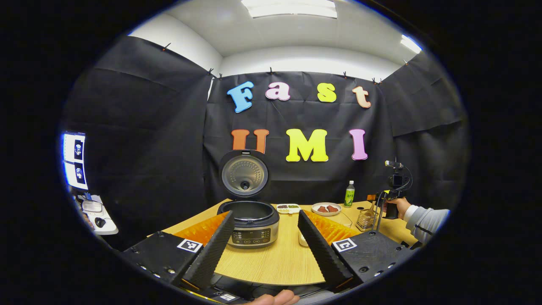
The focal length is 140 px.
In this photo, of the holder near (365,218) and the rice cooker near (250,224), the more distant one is the holder.
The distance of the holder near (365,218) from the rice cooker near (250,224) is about 480 mm.
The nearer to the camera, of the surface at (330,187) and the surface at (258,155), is the surface at (258,155).
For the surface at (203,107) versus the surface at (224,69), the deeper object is the surface at (224,69).
